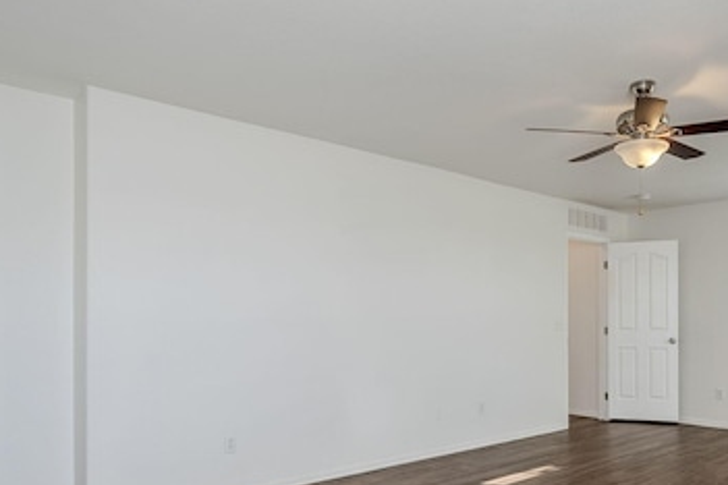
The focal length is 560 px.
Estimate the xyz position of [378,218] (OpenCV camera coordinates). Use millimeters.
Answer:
(161, -188, 5062)

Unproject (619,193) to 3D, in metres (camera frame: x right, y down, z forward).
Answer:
(2.85, -0.54, 6.04)

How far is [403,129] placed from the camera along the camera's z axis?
4394 mm

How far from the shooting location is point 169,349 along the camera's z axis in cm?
399

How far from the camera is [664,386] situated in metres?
6.32

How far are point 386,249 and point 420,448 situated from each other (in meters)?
1.86

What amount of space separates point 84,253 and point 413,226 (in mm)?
2616

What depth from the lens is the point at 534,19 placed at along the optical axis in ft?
8.82

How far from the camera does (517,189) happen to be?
6.07m

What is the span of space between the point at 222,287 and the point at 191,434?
1.04 meters

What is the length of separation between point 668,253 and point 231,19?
18.9 feet

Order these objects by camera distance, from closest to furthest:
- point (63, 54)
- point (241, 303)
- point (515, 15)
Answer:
1. point (515, 15)
2. point (63, 54)
3. point (241, 303)

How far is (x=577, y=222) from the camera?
672 centimetres

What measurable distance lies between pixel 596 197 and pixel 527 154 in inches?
80.0

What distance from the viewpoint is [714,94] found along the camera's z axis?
10.8 ft

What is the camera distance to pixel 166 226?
4080 mm

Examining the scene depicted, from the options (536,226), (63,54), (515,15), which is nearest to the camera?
(515,15)

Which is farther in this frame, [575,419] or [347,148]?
[575,419]

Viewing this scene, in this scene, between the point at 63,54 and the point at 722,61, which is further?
the point at 63,54

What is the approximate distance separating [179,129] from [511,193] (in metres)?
3.37

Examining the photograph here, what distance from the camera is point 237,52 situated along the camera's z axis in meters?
3.31

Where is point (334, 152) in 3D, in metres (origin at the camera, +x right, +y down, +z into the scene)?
(-0.20, -0.71, 4.87)

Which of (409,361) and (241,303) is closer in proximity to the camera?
(241,303)
